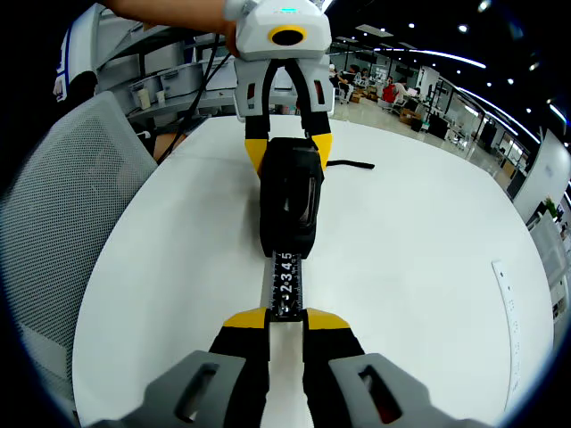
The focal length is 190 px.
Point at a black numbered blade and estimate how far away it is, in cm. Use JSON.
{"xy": [286, 305], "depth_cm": 11.9}
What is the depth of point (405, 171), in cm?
29.5
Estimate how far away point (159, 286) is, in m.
0.133
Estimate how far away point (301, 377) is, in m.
0.099
